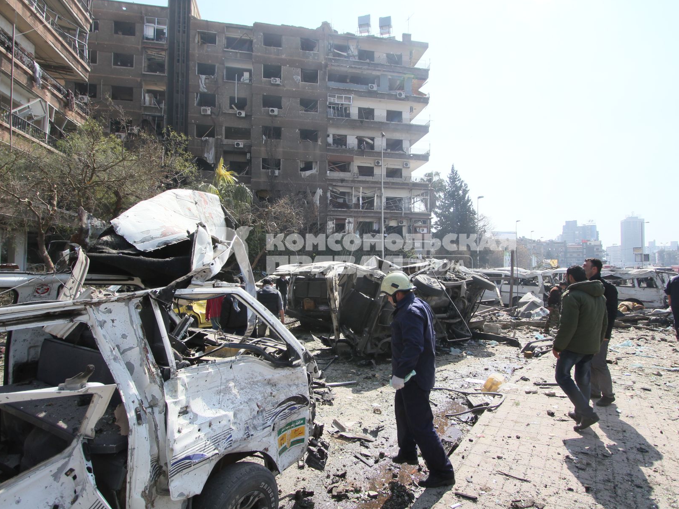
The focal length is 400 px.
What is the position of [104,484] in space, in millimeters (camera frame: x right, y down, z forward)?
(-1183, 1164, 2070)

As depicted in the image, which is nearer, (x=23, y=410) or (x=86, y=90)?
(x=23, y=410)

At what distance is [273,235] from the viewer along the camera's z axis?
67.9 ft

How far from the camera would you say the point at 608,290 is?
513 cm

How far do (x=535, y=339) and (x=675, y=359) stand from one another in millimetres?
3150

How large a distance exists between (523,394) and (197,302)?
601 cm

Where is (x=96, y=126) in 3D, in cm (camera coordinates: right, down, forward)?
(-767, -405, 1295)

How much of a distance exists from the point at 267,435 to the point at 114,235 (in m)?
1.97

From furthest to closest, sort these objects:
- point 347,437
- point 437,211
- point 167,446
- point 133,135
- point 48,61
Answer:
point 437,211, point 133,135, point 48,61, point 347,437, point 167,446

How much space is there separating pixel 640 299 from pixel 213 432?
1730 centimetres

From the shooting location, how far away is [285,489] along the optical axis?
3.50 metres

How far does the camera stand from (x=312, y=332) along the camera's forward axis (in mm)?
10306

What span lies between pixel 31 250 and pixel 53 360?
25.6 m

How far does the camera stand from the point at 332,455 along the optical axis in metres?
4.15

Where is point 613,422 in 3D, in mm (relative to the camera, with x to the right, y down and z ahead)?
(3161, 1934, 4508)

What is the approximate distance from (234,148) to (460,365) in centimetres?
2880

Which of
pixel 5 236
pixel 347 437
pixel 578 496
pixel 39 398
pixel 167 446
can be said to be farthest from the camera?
pixel 5 236

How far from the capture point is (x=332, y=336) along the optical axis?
904 centimetres

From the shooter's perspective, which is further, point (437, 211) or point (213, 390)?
point (437, 211)

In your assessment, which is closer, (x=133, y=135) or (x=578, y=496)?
(x=578, y=496)

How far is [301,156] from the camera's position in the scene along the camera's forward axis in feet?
109

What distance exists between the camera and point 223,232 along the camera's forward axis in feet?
14.3

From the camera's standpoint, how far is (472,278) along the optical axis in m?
10.0
